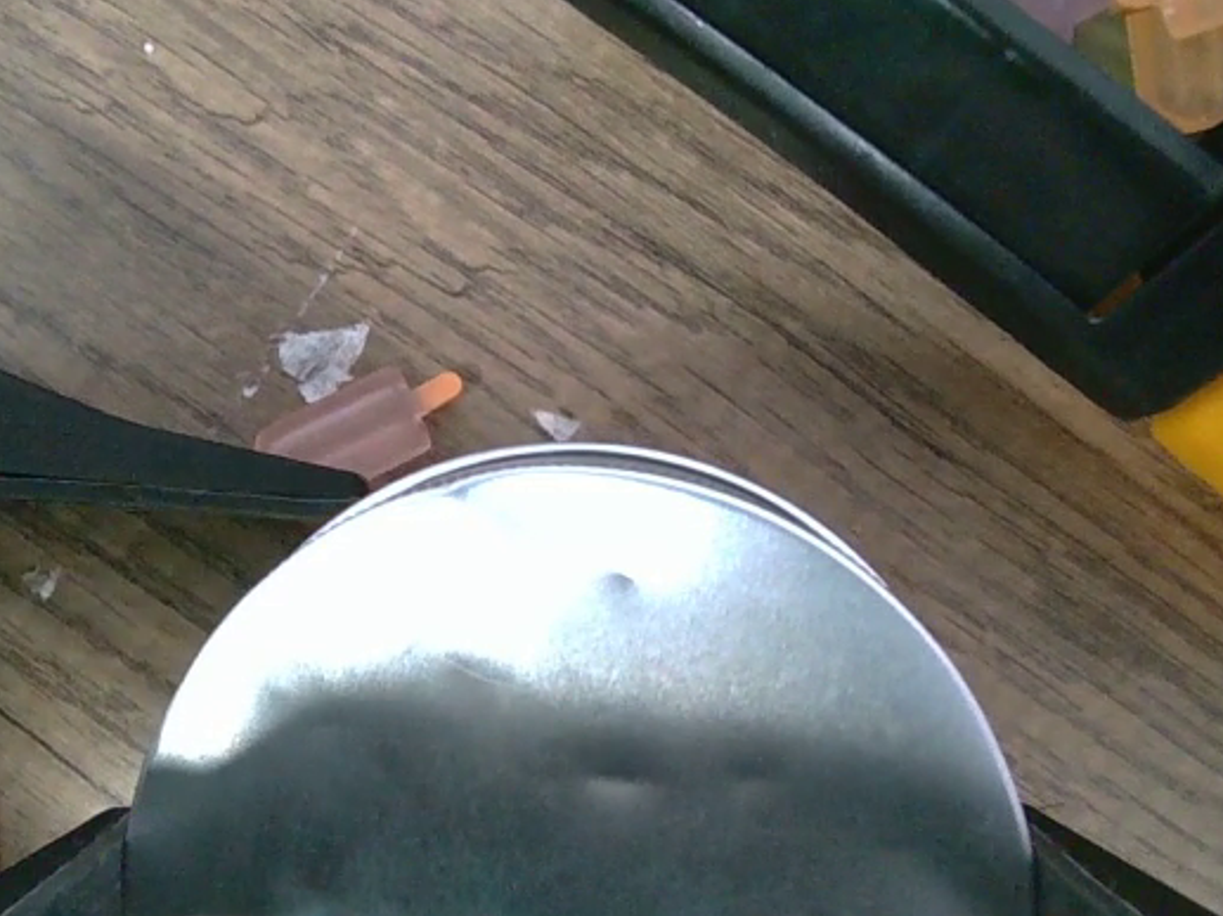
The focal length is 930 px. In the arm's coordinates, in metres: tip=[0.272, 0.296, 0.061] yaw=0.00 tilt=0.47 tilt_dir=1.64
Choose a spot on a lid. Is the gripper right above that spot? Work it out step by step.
Lid: pixel (571, 784)
Going straight down, the gripper lands at: (564, 863)
Offset right in the image ≈ 0.002 m
Offset up in the image ≈ 0.012 m
Image right, in the arm's axes = (cos(yaw), sin(yaw)) = (cos(0.00), sin(0.00)) = (1.000, 0.000)
Image up, in the arm's axes = (-sin(yaw), cos(yaw)) = (0.000, 1.000)
Move = offset right × image right + offset up × image up = 0.002 × (1.000, 0.000) + 0.012 × (0.000, 1.000) = (0.002, 0.012) m
Target = tip + move = (0.272, 0.296) + (0.002, 0.012) = (0.274, 0.308) m
Distance to move = √(0.002² + 0.012²) = 0.012 m
Lined up (within 0.02 m)? 0.012 < 0.02, so yes
